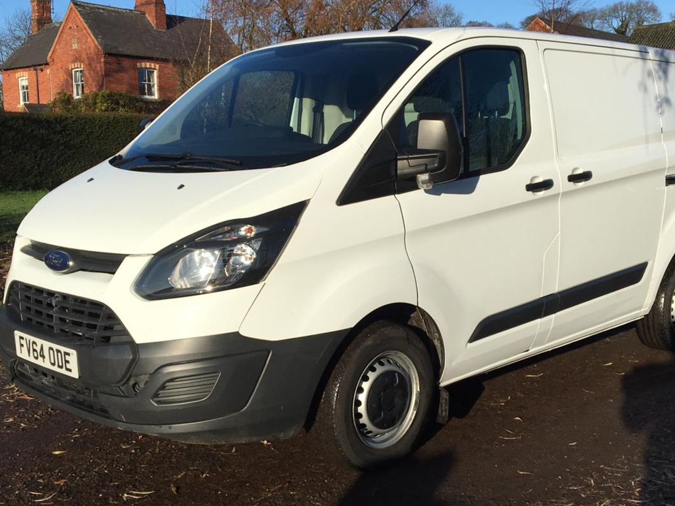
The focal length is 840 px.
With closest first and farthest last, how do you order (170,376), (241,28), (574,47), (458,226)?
(170,376) → (458,226) → (574,47) → (241,28)

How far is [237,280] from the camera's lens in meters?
3.56

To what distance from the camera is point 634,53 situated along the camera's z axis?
5682 mm

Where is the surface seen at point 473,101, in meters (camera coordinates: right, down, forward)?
(0.74, -0.82, 4.55)

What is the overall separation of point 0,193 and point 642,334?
2012 cm

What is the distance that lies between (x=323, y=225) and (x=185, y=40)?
88.4 ft

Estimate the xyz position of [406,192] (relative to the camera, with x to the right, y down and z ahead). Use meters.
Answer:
(0.33, -0.29, 4.09)

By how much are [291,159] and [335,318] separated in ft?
2.61

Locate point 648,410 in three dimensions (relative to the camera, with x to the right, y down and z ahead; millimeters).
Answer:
(1901, 962, 5092)

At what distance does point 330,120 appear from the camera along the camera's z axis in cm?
426

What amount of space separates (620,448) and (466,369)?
938mm

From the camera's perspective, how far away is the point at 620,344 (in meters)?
6.64

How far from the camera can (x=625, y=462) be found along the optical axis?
433 centimetres

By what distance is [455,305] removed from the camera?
14.2 feet

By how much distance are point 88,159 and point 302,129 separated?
22697mm

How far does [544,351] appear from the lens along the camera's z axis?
16.9ft

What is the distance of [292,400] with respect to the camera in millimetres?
3739

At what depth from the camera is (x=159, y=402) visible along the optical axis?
3594 mm

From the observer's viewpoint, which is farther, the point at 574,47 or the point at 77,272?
the point at 574,47

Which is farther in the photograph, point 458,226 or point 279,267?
point 458,226

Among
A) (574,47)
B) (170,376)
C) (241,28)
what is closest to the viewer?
(170,376)

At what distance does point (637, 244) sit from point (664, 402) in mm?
1038
